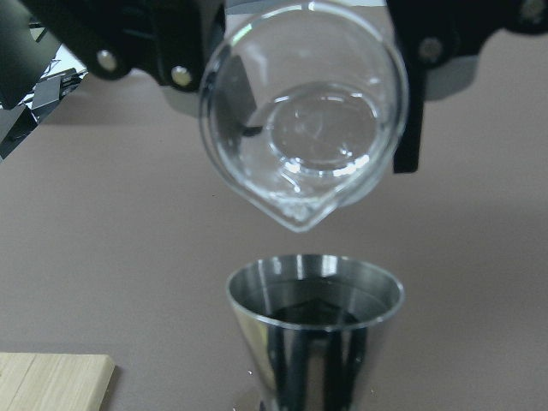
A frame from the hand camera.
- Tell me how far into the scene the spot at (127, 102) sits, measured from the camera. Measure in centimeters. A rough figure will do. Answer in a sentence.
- The camera is separated from the spot at (127, 102) by 72 centimeters.
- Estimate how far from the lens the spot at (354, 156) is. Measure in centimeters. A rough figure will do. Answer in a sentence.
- The spot at (354, 156) appears at a camera distance of 13 centimeters.
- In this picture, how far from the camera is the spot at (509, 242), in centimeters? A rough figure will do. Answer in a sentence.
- From the lens, the spot at (509, 242) is about 40 centimeters away.
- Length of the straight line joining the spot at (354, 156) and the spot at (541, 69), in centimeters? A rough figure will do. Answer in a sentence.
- The vector from the spot at (354, 156) to the spot at (541, 69) has a length of 75 centimeters.
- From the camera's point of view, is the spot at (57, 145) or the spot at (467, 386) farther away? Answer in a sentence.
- Of the two, the spot at (467, 386) and the spot at (57, 145), the farther is the spot at (57, 145).
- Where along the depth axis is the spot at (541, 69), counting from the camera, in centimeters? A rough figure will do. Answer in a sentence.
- The spot at (541, 69) appears at a camera distance of 69 centimeters.
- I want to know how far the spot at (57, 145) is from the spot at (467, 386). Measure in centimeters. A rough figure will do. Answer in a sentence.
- A straight line from the spot at (57, 145) to the spot at (467, 386) would be 63 centimeters long.
